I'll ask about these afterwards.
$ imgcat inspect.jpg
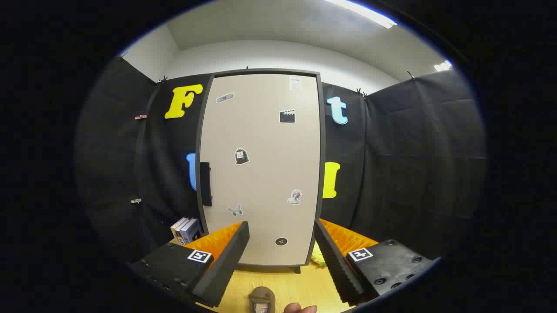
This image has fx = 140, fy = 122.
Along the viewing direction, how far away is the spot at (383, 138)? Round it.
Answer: The estimated depth of the spot at (383, 138) from the camera is 87 centimetres.
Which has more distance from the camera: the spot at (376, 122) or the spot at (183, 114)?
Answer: Checking the spot at (183, 114) against the spot at (376, 122), the farther from the camera turns out to be the spot at (376, 122).
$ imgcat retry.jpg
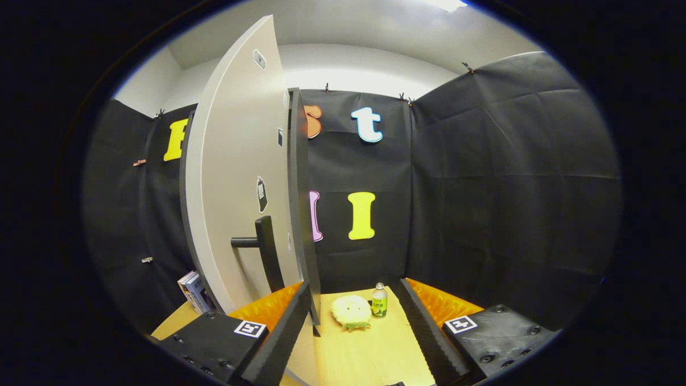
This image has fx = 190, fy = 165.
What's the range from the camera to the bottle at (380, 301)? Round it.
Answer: As far as I can tell, the bottle at (380, 301) is 59 centimetres from the camera.
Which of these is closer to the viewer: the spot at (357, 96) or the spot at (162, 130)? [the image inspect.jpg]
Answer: Of the spot at (162, 130) and the spot at (357, 96), the one nearer the lens is the spot at (162, 130).
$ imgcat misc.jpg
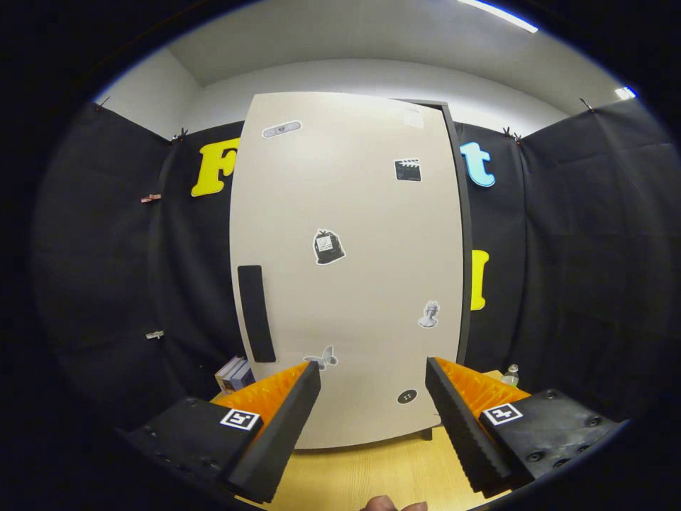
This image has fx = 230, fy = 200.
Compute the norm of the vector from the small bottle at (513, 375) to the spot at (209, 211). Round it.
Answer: Going straight from the small bottle at (513, 375) to the spot at (209, 211) covers 125 centimetres.
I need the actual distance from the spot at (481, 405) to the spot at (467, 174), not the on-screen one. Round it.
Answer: The 3D distance between the spot at (481, 405) and the spot at (467, 174) comes to 108 centimetres.
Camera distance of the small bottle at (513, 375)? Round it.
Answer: Seen from the camera, the small bottle at (513, 375) lies at a depth of 45 centimetres.
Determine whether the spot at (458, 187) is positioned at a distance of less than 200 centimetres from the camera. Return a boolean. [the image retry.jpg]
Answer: true
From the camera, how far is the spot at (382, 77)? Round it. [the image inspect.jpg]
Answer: The photo places the spot at (382, 77) at a depth of 111 centimetres.
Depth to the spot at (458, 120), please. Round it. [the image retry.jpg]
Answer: In camera coordinates, the spot at (458, 120) has a depth of 74 centimetres.
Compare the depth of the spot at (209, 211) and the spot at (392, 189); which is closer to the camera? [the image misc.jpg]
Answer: Of the spot at (392, 189) and the spot at (209, 211), the one nearer the lens is the spot at (392, 189).
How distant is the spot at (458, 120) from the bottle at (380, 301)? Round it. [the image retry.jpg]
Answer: Between the bottle at (380, 301) and the spot at (458, 120), the distance is 101 centimetres.
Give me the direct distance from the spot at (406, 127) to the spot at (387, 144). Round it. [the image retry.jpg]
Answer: The direct distance between the spot at (406, 127) and the spot at (387, 144) works out to 21 centimetres.
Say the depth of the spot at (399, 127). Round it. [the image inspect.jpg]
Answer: The spot at (399, 127) appears at a camera distance of 71 centimetres.
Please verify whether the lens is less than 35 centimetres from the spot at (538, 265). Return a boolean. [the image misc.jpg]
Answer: false
